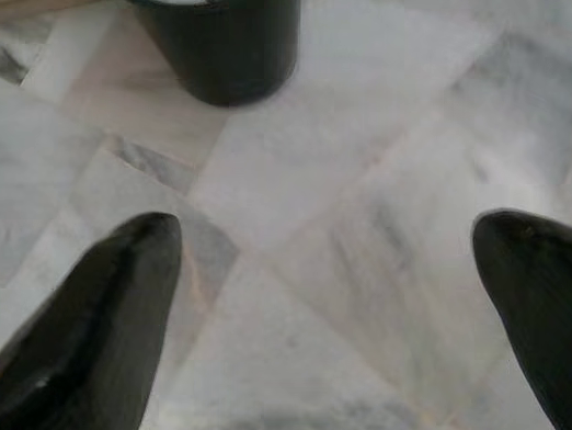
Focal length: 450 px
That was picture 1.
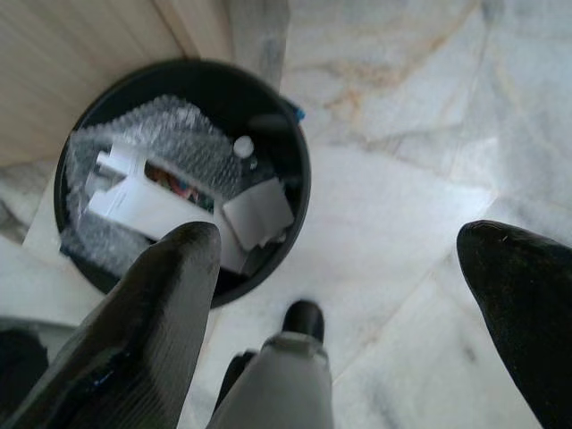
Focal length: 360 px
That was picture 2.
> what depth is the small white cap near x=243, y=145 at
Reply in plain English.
That's 54.4 centimeters.
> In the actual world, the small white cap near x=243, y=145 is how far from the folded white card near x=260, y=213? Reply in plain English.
Looks like 10.8 centimeters.
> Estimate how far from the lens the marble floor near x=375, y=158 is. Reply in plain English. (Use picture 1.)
Estimated at 73.7 centimeters.
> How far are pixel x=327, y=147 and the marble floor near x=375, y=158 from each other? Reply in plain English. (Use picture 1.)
Around 8.2 centimeters.
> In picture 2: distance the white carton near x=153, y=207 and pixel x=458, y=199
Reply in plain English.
Around 51.0 centimeters.
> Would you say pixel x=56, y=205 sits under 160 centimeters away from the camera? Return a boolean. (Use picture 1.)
True
